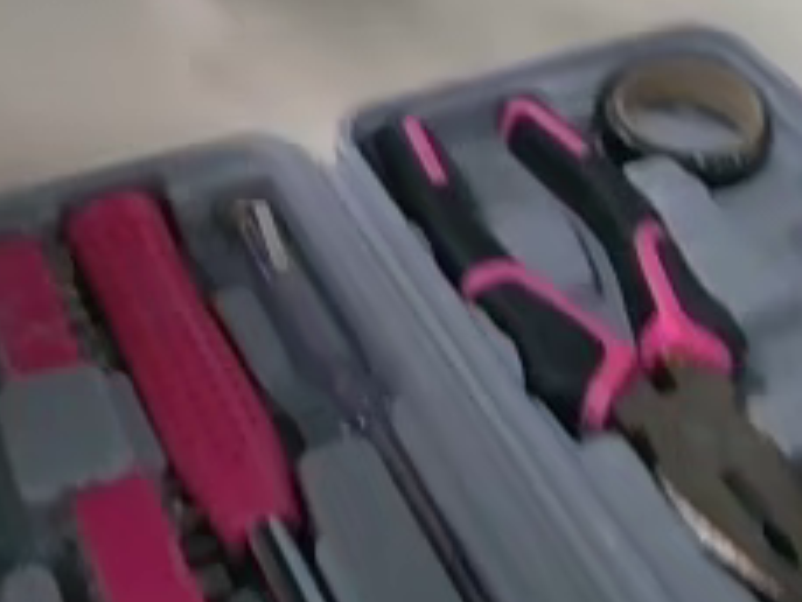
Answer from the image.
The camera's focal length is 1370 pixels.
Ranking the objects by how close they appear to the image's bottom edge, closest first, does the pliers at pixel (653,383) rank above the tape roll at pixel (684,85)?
yes
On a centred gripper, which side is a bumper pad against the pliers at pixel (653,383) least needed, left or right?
left
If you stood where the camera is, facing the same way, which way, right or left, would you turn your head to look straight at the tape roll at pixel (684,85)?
right
